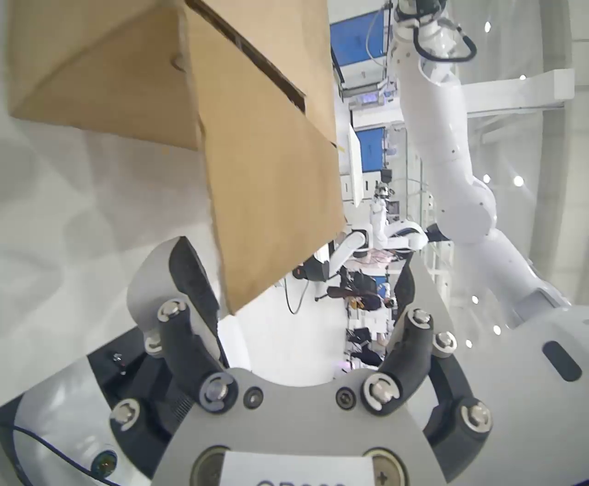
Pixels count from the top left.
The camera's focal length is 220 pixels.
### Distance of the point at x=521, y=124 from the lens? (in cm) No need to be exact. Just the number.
443

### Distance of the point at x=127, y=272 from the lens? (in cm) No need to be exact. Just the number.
20

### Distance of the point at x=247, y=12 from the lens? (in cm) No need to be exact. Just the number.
11

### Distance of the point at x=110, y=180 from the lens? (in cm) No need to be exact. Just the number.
18

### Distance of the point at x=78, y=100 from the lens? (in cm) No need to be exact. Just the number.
12

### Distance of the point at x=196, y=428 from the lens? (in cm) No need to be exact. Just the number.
5

